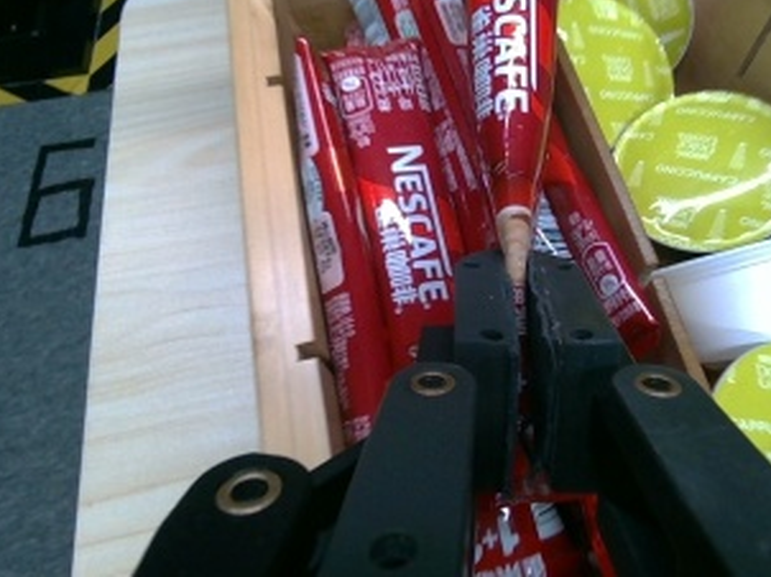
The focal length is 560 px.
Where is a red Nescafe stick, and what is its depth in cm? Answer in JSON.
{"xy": [335, 213], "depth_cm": 12.1}
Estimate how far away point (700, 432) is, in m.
0.06
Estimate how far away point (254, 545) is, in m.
0.05
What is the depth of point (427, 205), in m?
0.13
